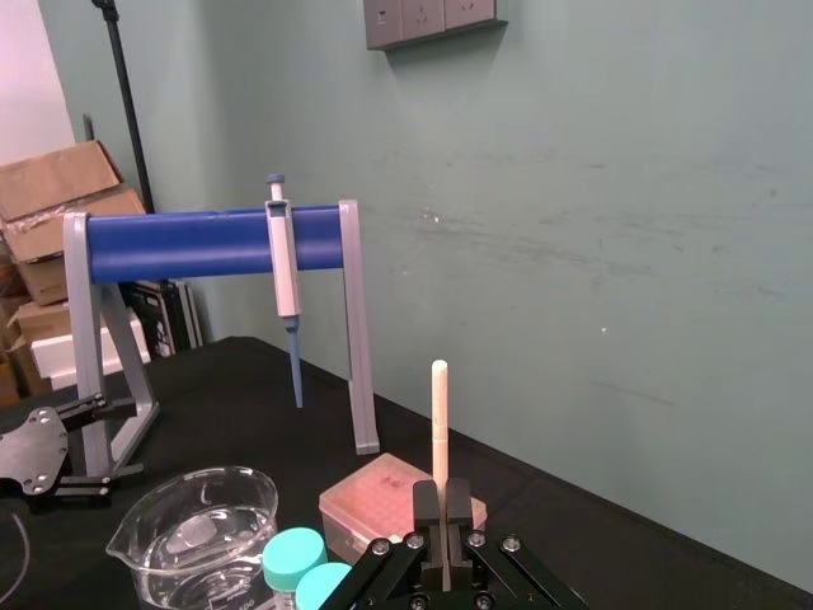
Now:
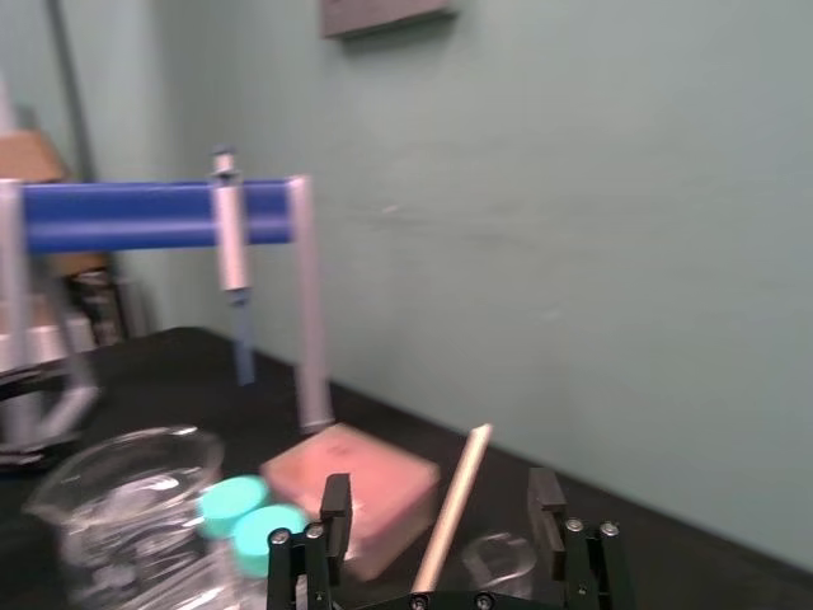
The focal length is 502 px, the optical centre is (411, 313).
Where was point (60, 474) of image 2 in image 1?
[134, 514]
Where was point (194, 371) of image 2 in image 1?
[246, 385]
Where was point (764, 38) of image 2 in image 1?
out of view
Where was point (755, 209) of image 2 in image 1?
out of view
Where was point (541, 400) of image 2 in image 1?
[590, 417]
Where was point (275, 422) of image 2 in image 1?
[324, 442]
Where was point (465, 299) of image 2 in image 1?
[512, 312]
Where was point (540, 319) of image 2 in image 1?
[590, 335]
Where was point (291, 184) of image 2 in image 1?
[338, 210]
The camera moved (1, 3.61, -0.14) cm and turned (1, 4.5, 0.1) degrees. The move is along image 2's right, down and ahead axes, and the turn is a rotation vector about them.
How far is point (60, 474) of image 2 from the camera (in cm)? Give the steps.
Match in image 1: (134, 514)
Lens distortion: small
Corrected for the turn = (134, 514) rotated by (-1, -4.5, -0.1) degrees = (78, 535)
Disparity in y = 535 - 474 = 61 px
Pixels from centre = 535 - 313 = 222 px
Depth = (focal length * move down - pixels from centre * move ahead) / disparity = (502 * 3.61 - 222 * (-0.14)) / 61 = (1812.22 - (-31.08)) / 61 = 1843.3 / 61 = 30.2 cm
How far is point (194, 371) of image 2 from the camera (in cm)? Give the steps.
Match in image 1: (246, 385)
Lens distortion: small
Corrected for the turn = (246, 385) rotated by (-1, -4.5, -0.1) degrees = (201, 397)
Disparity in y = 397 - 371 = 26 px
Pixels from centre = 397 - 313 = 84 px
Depth = (focal length * move down - pixels from centre * move ahead) / disparity = (502 * 3.61 - 84 * (-0.14)) / 26 = (1812.22 - (-11.76)) / 26 = 1823.98 / 26 = 70.2 cm
